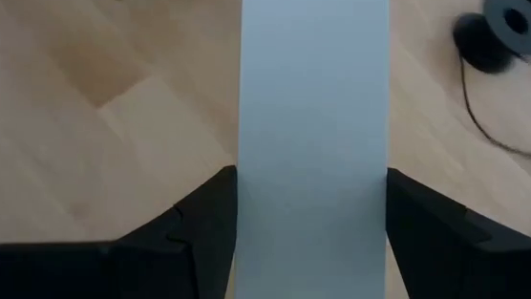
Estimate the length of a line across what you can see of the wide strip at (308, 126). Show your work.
Actual size ≈ 4.9 cm
Opposite edges: (239, 126), (387, 127)
Size in the image = √((387 - 239)² + (127 - 126)²) = 148 px
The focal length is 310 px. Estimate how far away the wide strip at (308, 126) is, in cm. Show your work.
Distance from the camera = focal length × actual size / size in the image = 310 × 4.9 / 148 = 10.3 cm
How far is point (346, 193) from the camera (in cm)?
10.1
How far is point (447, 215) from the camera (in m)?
0.070
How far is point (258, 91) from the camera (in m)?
0.102
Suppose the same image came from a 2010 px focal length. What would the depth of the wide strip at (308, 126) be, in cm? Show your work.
Distance from the camera = focal length × actual size / size in the image = 2010 × 4.9 / 148 = 66.5 cm
